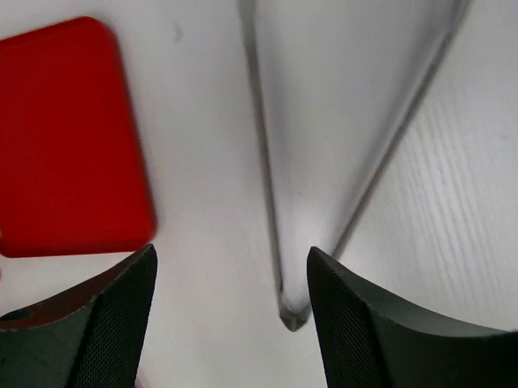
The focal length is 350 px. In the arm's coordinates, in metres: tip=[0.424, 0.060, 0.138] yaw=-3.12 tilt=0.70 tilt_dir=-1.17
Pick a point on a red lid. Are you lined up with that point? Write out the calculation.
Red lid: pixel (46, 137)
Going straight down, the gripper lands at: (280, 200)
Gap right in the image ≈ -0.206 m
Gap up in the image ≈ 0.044 m
Image right, in the arm's axes = (cos(yaw), sin(yaw)) = (cos(-3.12), sin(-3.12)) = (-1.000, -0.022)
Image up, in the arm's axes = (-sin(yaw), cos(yaw)) = (0.022, -1.000)
Move = gap right · image right + gap up · image up = -0.206 · (-1.000, -0.022) + 0.044 · (0.022, -1.000) = (0.207, -0.039) m
Target = tip + move = (0.424, 0.060) + (0.207, -0.039) = (0.631, 0.021) m
Length of the move = √(0.207² + (-0.039)²) = 0.211 m
Lined up (within 0.02 m)? 0.211 ≥ 0.02, so no
